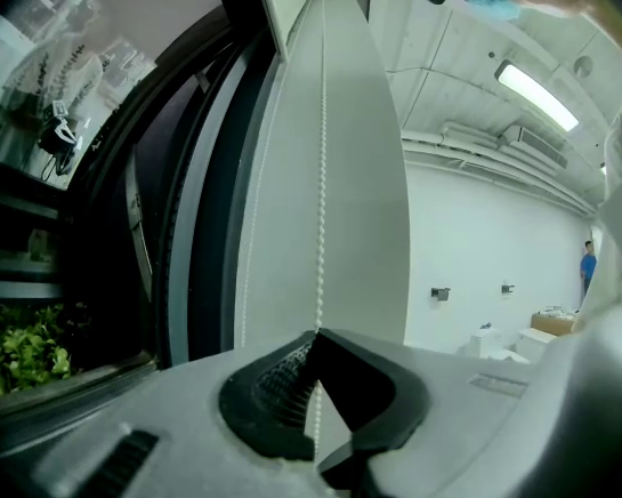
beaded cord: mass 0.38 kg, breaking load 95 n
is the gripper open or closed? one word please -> closed
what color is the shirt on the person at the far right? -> blue
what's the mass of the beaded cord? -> 0.38 kg
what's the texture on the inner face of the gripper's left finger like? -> it's covered in small ridges.
Is the spot seen at (363, 187) further back in the scene than pixel (299, 366)? True or false? -> true
